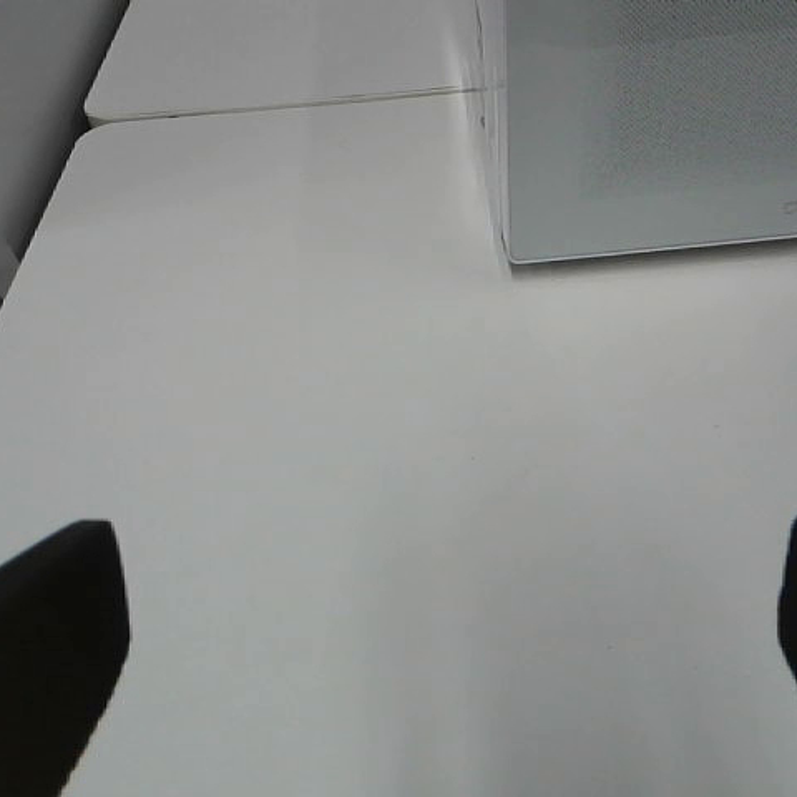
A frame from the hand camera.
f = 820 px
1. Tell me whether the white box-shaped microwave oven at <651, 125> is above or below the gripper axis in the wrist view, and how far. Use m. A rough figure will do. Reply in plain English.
0.03 metres up relative to the gripper axis.
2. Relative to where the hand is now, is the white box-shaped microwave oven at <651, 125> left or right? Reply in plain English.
Right, judging by the image.
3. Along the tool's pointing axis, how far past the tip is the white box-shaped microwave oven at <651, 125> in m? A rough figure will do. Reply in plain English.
0.35 metres along the approach axis.
